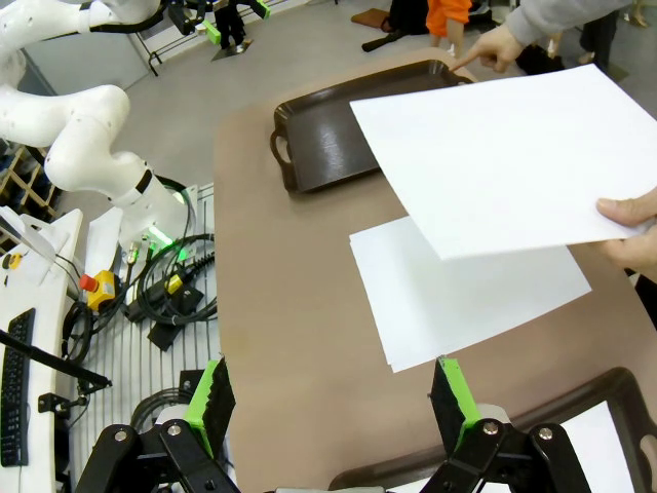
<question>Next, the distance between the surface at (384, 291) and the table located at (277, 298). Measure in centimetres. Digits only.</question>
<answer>15.7</answer>
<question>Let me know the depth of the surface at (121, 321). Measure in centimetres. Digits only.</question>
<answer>76.9</answer>
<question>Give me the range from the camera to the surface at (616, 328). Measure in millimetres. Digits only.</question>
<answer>378</answer>
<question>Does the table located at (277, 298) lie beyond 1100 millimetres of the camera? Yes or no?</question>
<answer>No.</answer>
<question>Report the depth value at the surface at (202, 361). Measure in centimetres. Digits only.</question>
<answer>67.1</answer>
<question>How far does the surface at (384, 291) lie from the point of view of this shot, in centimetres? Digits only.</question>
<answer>50.0</answer>
